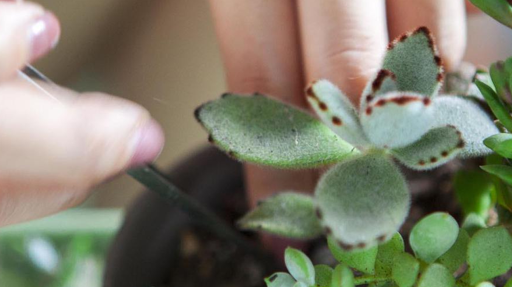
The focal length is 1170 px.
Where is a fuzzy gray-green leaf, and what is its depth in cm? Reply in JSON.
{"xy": [270, 133], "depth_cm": 30.3}
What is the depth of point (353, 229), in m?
0.263
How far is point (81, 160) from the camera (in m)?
0.269
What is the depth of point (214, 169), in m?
0.395
